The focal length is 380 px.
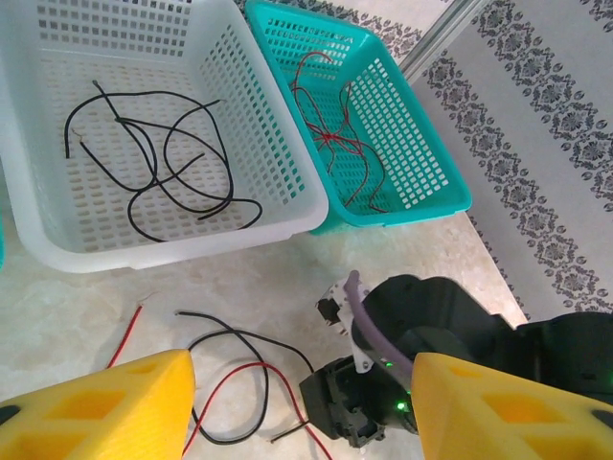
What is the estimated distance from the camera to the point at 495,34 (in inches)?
27.13

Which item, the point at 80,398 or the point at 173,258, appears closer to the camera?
the point at 80,398

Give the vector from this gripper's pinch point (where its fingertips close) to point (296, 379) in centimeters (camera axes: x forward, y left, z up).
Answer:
(30.4, 0.5, -12.0)

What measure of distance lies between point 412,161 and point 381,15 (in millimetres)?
296

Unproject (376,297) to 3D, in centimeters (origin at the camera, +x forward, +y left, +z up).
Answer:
(24.7, -5.0, -4.2)

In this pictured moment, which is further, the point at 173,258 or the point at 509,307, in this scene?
the point at 509,307

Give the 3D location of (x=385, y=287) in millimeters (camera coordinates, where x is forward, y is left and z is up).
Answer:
(248, -56, -35)

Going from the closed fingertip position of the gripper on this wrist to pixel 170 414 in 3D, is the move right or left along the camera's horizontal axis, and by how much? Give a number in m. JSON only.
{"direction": "left", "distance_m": 0.028}

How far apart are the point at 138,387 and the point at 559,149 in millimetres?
757

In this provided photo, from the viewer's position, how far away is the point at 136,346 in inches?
13.35

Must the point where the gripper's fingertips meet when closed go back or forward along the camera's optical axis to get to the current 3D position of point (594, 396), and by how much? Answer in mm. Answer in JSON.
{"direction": "forward", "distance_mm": 89}

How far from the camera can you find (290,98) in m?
0.440

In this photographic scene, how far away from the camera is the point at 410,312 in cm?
21.5

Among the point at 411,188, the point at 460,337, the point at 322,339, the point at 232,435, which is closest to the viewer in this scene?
the point at 460,337

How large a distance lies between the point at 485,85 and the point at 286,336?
0.623 m

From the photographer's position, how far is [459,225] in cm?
68.2

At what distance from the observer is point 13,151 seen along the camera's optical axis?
0.266m

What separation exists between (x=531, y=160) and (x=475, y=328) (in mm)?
595

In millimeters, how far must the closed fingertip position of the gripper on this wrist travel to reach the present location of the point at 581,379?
179

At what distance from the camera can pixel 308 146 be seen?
415 millimetres

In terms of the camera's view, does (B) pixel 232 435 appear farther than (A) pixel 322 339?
No

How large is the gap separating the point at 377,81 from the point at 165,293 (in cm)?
48.4

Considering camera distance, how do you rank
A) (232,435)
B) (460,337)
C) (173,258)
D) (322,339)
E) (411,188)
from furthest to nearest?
(411,188)
(322,339)
(232,435)
(173,258)
(460,337)

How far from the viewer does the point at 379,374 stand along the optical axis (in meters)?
0.294

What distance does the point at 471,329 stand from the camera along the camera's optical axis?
20.4cm

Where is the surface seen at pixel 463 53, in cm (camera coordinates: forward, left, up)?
(74.3, -32.5, 35.8)

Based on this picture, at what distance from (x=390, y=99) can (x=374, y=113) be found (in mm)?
36
